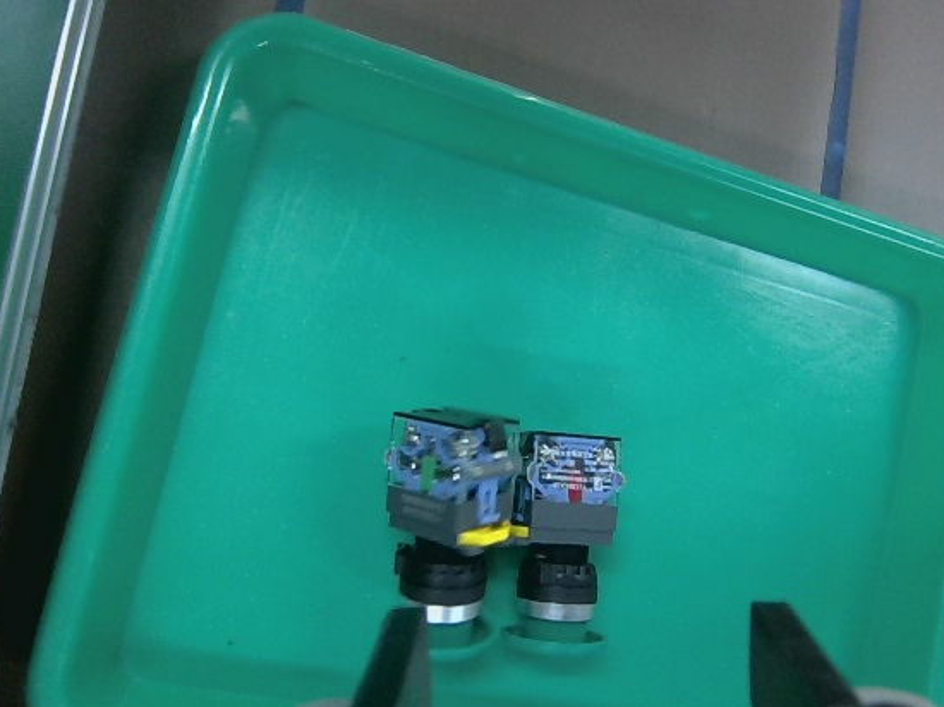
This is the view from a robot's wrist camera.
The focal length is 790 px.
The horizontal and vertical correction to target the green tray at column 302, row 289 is 9.5cm to the left and 7.1cm up.
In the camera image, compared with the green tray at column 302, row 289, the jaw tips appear lower.
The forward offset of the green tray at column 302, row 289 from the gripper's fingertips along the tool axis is 13.6cm.
